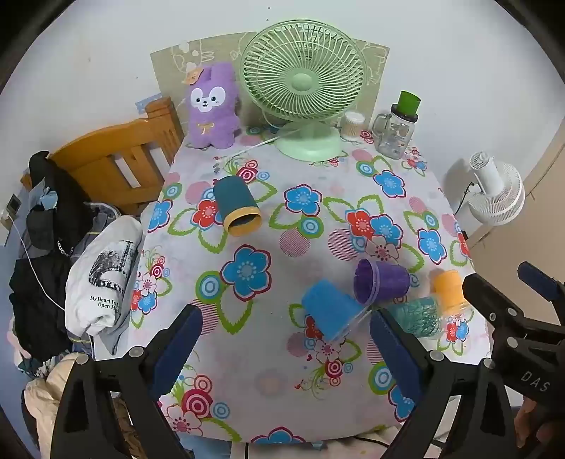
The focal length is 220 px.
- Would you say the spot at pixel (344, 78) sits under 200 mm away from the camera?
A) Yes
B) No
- B
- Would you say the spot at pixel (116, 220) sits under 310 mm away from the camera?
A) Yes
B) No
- B
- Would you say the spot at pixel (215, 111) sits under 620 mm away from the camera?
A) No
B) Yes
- B
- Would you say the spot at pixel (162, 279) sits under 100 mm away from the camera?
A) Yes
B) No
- B
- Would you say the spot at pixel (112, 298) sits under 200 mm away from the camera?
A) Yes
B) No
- B
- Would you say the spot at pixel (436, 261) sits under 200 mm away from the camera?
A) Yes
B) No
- B
